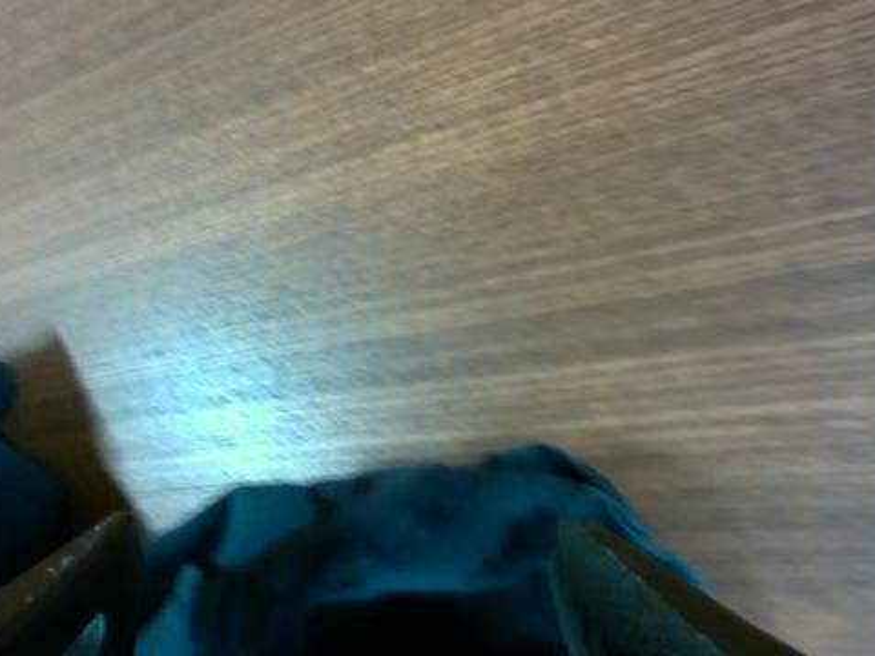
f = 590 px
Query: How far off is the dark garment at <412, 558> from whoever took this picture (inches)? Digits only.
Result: 5.5
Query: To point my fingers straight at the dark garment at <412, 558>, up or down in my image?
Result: down
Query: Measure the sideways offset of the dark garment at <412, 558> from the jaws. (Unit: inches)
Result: right 0.5
